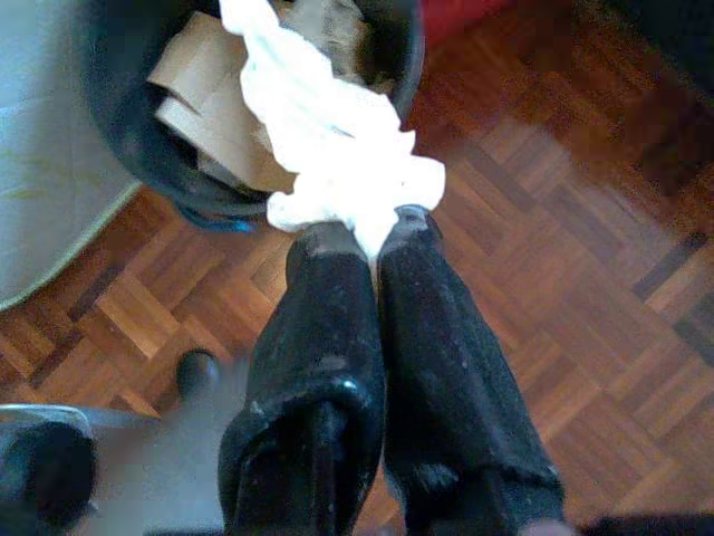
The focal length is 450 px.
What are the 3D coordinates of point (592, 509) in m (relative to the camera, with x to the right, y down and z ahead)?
(0.339, 0.350, 0.623)

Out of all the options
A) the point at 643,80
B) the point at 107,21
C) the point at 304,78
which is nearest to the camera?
the point at 304,78

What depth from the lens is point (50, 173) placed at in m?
0.513

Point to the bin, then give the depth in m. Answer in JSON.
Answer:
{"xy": [117, 134], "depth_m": 0.396}

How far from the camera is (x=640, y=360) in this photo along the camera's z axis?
0.615 metres

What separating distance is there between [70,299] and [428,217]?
76.2 centimetres

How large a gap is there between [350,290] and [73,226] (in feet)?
2.231

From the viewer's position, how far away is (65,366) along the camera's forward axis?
2.300ft

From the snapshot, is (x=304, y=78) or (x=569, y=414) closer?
(x=304, y=78)

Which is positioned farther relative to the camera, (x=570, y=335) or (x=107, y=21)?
(x=570, y=335)

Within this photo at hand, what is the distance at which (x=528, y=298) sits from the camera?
63.0cm

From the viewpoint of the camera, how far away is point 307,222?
0.292 feet

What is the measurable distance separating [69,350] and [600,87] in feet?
2.894

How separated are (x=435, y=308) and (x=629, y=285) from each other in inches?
26.48

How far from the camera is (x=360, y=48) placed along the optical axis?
0.465 meters

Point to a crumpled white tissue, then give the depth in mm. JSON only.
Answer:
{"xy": [336, 146], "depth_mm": 98}

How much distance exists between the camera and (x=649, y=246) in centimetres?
61.6

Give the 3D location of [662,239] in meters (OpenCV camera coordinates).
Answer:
(0.429, -0.031, 0.614)

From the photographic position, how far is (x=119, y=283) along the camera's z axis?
2.246 feet
